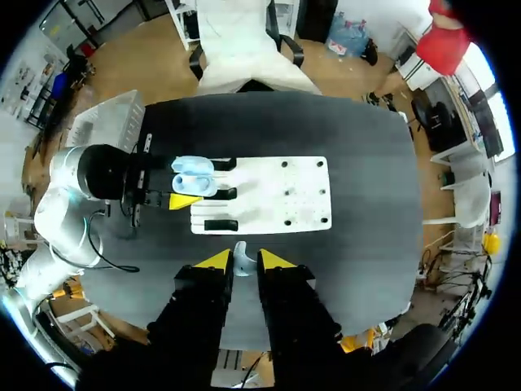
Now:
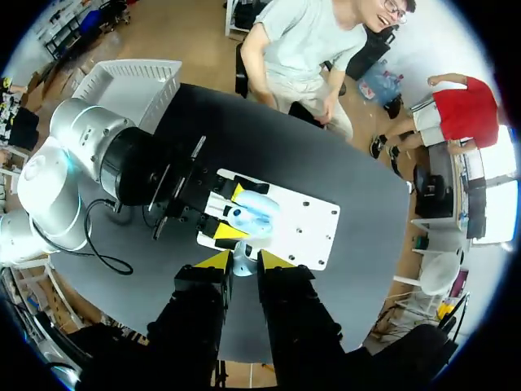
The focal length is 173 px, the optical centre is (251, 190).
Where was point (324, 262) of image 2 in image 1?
[328, 219]
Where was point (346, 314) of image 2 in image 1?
[377, 272]
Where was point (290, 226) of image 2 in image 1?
[275, 192]
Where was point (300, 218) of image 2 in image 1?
[284, 180]
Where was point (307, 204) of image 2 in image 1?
[285, 164]
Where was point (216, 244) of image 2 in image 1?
[206, 227]
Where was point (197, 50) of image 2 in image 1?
[165, 72]
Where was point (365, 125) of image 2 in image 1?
[350, 80]
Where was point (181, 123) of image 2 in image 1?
[154, 136]
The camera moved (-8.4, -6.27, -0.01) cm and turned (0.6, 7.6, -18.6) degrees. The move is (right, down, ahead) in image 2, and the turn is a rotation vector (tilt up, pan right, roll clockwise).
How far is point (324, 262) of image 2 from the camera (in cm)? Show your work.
Same point in image 1: (328, 219)
Lens distortion: too large to triangulate
Depth by eye ≈ 35.3 cm
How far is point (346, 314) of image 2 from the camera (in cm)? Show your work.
Same point in image 1: (377, 272)
Lens distortion: too large to triangulate
Depth by eye ≈ 35.4 cm
